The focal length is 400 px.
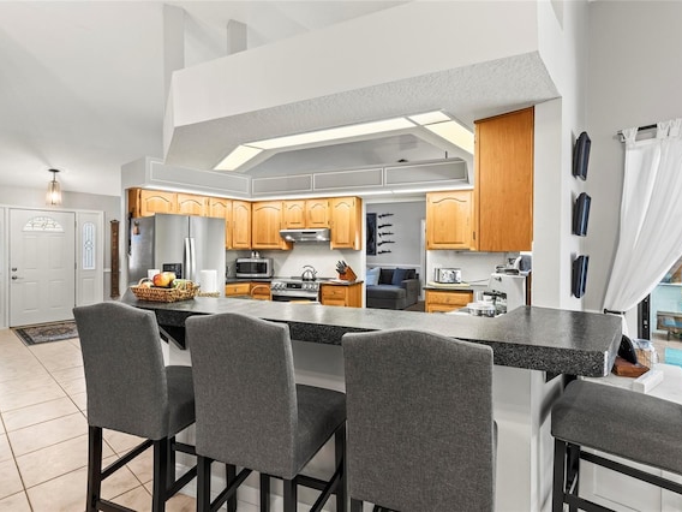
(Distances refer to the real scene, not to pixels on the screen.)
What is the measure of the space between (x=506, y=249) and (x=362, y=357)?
4.70 feet

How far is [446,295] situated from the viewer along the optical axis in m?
4.94

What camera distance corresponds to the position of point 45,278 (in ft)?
24.1

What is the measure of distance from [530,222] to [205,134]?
202 cm

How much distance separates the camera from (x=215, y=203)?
5.82m

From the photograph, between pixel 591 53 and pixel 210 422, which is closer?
pixel 210 422

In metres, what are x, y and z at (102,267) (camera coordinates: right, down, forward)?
(-4.87, 0.23, 8.03)

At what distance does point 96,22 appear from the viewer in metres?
2.52

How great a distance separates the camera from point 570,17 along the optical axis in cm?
229

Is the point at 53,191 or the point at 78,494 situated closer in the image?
the point at 78,494

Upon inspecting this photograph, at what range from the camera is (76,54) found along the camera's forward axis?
2.90m

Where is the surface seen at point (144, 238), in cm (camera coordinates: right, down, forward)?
(-228, -20, 457)

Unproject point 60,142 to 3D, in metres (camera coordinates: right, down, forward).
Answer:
(-3.54, -1.43, 4.95)

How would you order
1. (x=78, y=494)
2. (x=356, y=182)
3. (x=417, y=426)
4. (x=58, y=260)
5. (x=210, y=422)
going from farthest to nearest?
(x=58, y=260)
(x=356, y=182)
(x=78, y=494)
(x=210, y=422)
(x=417, y=426)

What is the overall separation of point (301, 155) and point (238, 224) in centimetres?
147

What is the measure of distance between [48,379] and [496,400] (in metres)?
4.75

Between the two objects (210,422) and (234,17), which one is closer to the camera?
(210,422)

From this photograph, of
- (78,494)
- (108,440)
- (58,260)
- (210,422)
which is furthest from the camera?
(58,260)

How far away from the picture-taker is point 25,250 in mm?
7097

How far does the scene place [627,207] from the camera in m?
2.85

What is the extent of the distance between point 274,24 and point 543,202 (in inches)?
81.8

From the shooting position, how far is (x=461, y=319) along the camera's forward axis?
1.71 meters

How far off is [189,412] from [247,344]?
675mm
